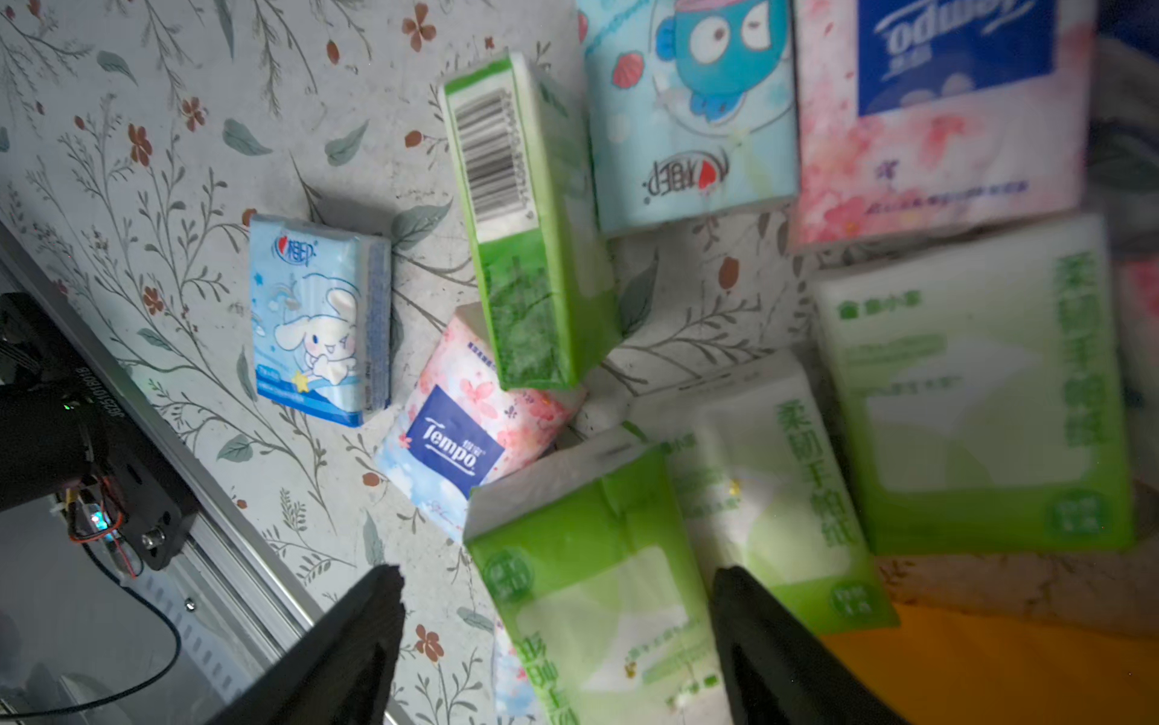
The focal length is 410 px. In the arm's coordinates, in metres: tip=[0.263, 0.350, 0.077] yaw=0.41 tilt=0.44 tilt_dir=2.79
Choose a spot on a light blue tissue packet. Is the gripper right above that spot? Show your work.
Light blue tissue packet: pixel (320, 283)
Where the gripper would land: (578, 555)
Offset right in the image ≈ -0.113 m
Offset up in the image ≈ 0.064 m
Image right, in the arm's axes = (cos(yaw), sin(yaw)) = (cos(0.41), sin(0.41)) = (0.917, 0.399)
Image up, in the arm's axes = (-sin(yaw), cos(yaw)) = (-0.399, 0.917)
Move = offset right × image right + offset up × image up = -0.113 × (0.917, 0.399) + 0.064 × (-0.399, 0.917) = (-0.129, 0.014) m
New position = tip + move = (0.263, 0.350) + (-0.129, 0.014) = (0.134, 0.364) m
Length of the move = √((-0.129)² + 0.014²) = 0.130 m
Lined up (within 0.02 m)? 0.130 ≥ 0.02, so no
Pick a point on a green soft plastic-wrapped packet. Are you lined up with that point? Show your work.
Green soft plastic-wrapped packet: pixel (972, 333)
Where the gripper would land: (578, 555)
Offset right in the image ≈ 0.086 m
Offset up in the image ≈ 0.055 m
Image right, in the arm's axes = (cos(yaw), sin(yaw)) = (cos(0.41), sin(0.41)) = (0.917, 0.399)
Image up, in the arm's axes = (-sin(yaw), cos(yaw)) = (-0.399, 0.917)
Move = offset right × image right + offset up × image up = 0.086 × (0.917, 0.399) + 0.055 × (-0.399, 0.917) = (0.057, 0.085) m
New position = tip + move = (0.263, 0.350) + (0.057, 0.085) = (0.320, 0.435) m
Length of the move = √(0.057² + 0.085²) = 0.102 m
Lined up (within 0.02 m)? 0.102 ≥ 0.02, so no
